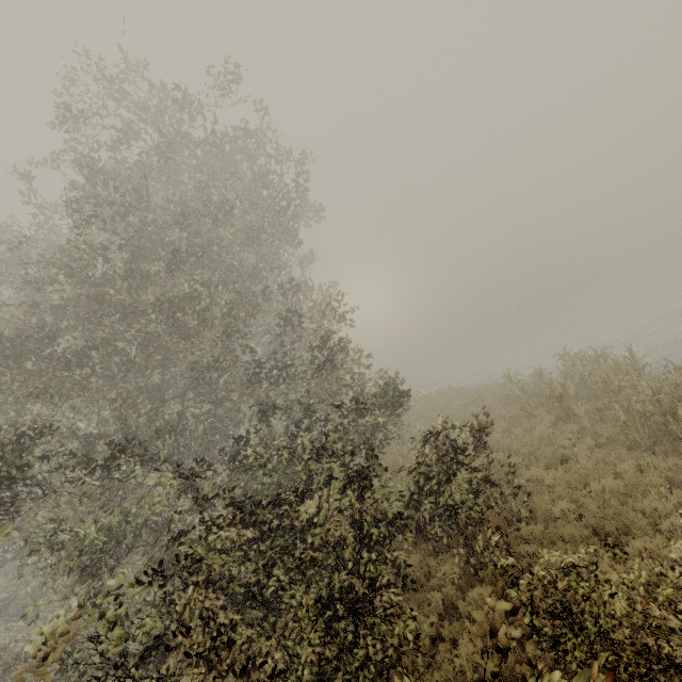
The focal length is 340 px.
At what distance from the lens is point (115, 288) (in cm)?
815

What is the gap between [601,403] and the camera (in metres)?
12.4

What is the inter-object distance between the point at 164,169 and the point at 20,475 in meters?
9.18

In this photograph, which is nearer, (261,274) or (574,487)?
(574,487)

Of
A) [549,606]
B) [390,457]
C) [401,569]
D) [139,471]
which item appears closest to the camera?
[549,606]

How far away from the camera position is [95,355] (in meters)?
8.04

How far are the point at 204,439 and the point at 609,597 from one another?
10402mm

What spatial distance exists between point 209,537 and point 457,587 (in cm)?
597

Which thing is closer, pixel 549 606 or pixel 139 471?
pixel 549 606

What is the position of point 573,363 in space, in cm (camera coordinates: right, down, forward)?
(1067, 105, 1563)

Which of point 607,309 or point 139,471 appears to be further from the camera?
point 607,309

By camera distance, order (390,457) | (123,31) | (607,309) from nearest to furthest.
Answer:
(123,31) → (390,457) → (607,309)

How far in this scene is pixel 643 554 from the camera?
6.04 metres

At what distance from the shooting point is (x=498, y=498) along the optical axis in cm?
754

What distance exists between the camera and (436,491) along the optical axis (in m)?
8.32

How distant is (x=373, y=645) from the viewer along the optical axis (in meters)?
4.72

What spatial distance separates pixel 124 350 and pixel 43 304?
6.05ft

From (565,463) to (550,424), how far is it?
237cm

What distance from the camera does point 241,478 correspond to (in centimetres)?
847

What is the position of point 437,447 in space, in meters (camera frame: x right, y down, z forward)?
(2.43, 2.67, 8.59)

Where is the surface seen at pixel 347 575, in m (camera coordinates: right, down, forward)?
(0.11, 3.63, 5.27)
